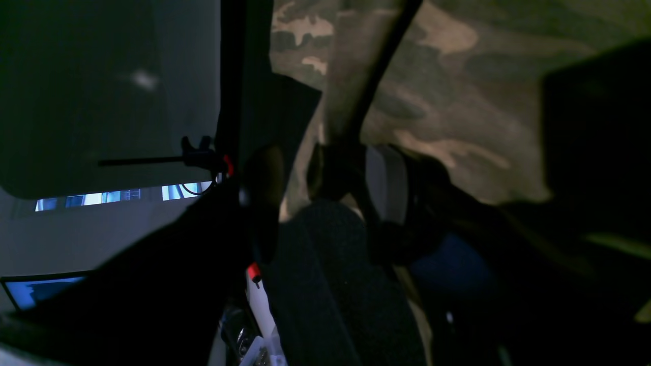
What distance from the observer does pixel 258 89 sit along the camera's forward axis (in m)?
0.326

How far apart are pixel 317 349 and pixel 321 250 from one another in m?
0.108

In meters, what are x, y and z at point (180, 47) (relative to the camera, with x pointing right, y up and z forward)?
(-0.281, 0.259, 0.513)

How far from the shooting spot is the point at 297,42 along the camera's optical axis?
0.205m

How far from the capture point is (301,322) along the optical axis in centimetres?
28.6

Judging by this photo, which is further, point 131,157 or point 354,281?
point 131,157

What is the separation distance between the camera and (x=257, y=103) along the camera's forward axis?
0.339 metres

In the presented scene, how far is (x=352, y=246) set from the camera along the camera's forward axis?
179mm

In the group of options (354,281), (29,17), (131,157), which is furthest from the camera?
(131,157)

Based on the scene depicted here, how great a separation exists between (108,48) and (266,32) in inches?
15.45

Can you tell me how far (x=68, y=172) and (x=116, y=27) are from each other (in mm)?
331

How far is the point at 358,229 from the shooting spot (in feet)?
0.555

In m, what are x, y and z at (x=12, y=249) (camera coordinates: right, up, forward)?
(-1.847, -0.367, 1.558)

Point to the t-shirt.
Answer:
(458, 101)

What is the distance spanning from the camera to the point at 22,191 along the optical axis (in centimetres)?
57.0

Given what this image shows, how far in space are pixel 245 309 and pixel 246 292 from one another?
3.5 cm

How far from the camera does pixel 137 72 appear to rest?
20.19 inches

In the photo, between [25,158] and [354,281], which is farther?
[25,158]
